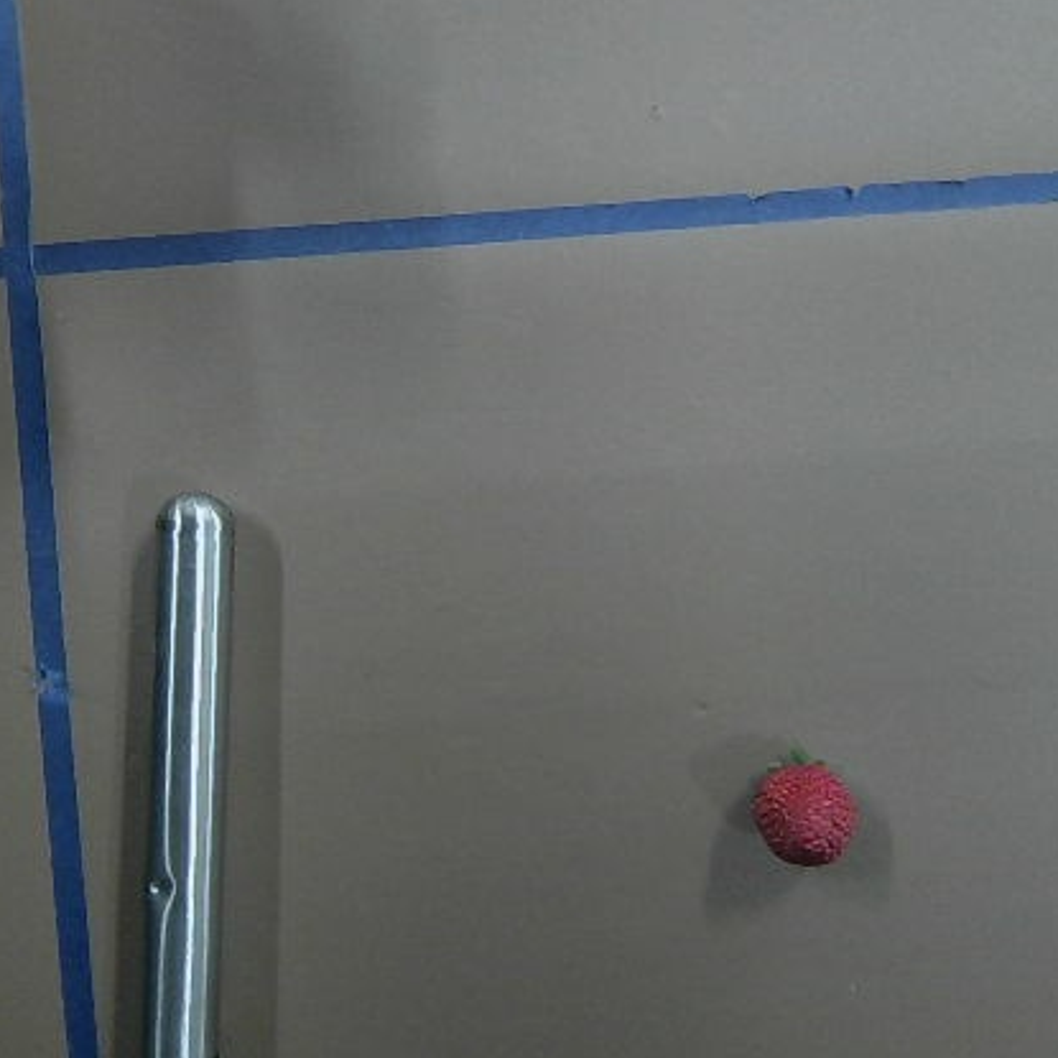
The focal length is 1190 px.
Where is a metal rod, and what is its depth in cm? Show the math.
Position in the image: (195, 526)
Opposite edges: (154, 784), (223, 786)
Size in pixels = √((223 − 154)² + (786 − 784)²) = 69 px
Physical size ≈ 2.0 cm
Depth = focal length × physical size ÷ size in pixels = 1190 × 2.0 ÷ 69 = 34.5 cm
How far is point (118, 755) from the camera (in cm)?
37.6
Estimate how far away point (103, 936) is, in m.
0.376
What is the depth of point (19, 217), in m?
0.375
